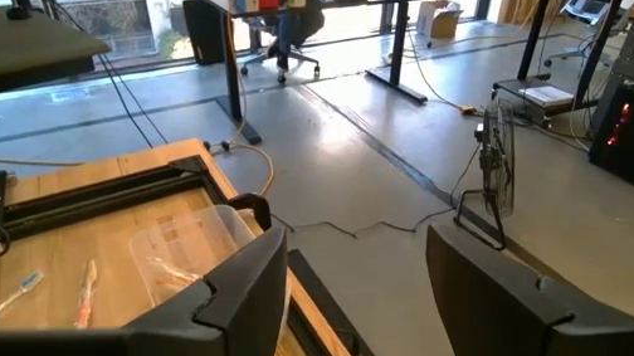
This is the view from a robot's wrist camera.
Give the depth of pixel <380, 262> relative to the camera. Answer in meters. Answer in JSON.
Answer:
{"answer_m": 1.78}
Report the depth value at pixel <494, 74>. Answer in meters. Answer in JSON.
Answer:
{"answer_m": 3.74}
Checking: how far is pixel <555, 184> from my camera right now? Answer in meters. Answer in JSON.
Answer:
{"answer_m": 2.30}
